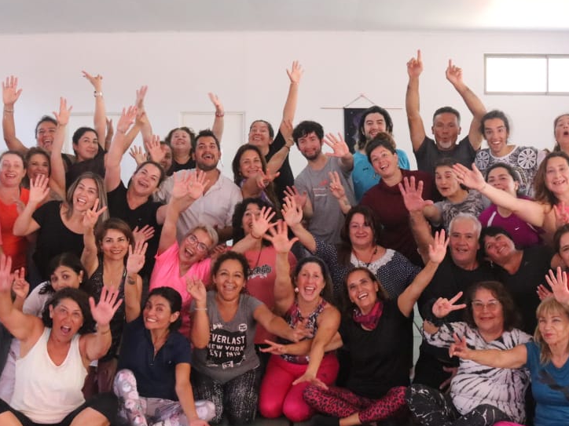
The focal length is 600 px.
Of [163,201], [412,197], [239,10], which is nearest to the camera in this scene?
[412,197]

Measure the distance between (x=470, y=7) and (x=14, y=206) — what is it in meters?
6.53

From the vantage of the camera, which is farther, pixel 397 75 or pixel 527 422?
pixel 397 75

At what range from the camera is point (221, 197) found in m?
5.01

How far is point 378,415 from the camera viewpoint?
393 cm

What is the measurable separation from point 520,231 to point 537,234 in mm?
140

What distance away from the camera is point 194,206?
4.94 m

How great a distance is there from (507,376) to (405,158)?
287 cm

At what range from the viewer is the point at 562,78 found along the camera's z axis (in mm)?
9906

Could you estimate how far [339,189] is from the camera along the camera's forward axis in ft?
16.0

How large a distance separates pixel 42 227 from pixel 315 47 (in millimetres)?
6537

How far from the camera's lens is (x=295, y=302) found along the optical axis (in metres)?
4.36

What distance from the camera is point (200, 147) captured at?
5.01m

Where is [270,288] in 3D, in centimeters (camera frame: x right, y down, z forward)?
(-10, 58, 458)

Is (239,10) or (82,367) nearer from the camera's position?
(82,367)

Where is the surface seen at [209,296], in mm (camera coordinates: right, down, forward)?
(-529, 593, 4289)

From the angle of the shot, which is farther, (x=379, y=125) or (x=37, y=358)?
(x=379, y=125)

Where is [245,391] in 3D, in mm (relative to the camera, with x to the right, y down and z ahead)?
(-265, 1243, 4162)

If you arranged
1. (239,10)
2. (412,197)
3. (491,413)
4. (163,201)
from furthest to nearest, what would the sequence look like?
(239,10) → (163,201) → (412,197) → (491,413)

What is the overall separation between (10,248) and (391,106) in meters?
6.90

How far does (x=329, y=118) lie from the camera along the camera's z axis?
33.1 feet

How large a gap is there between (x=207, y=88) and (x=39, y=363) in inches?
282

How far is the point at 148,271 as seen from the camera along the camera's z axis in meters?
4.85
